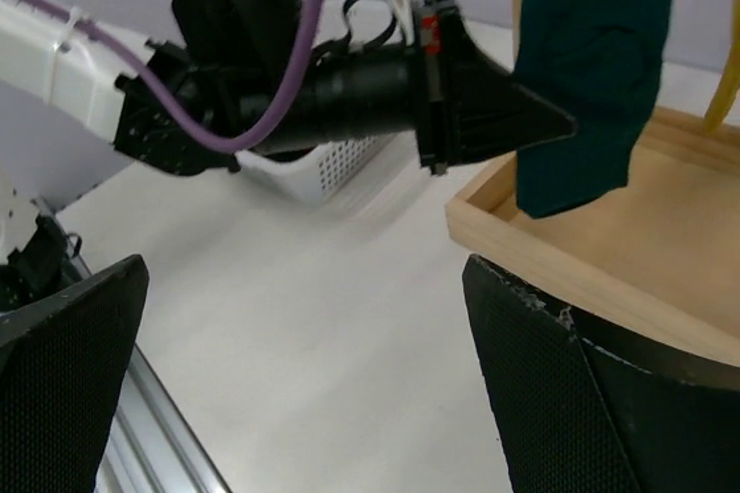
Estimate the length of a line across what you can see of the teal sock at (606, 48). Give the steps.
True size: about 7.9 cm
Endpoints: (521, 39), (660, 54)
Size in pixels = sqrt((660 - 521)^2 + (54 - 39)^2) = 140 px
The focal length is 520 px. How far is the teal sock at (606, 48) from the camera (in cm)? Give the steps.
Distance = focal length * true size / size in pixels = 520 * 7.9 / 140 = 29.3 cm
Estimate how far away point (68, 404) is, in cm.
10.2
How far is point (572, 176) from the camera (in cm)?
35.1
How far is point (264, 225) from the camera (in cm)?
64.4
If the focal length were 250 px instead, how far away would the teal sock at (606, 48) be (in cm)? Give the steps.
Distance = focal length * true size / size in pixels = 250 * 7.9 / 140 = 14.1 cm
